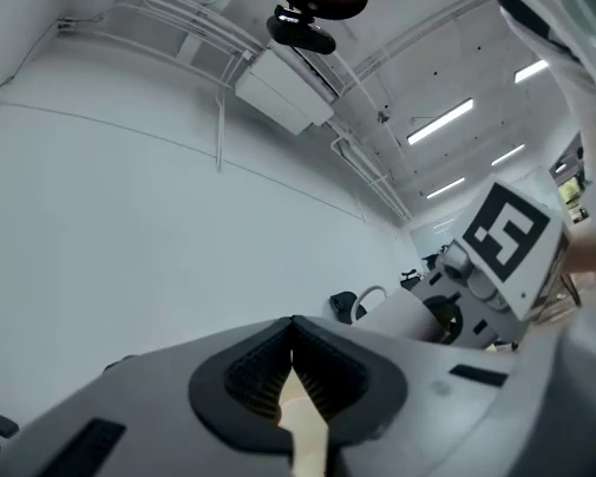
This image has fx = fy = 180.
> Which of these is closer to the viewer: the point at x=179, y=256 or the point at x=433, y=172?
the point at x=179, y=256
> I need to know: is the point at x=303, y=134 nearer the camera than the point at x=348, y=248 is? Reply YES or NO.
NO
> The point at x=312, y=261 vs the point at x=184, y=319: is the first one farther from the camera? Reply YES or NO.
YES
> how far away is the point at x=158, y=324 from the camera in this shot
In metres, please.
approximately 0.5 m
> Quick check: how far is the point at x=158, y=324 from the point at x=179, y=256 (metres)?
approximately 0.3 m
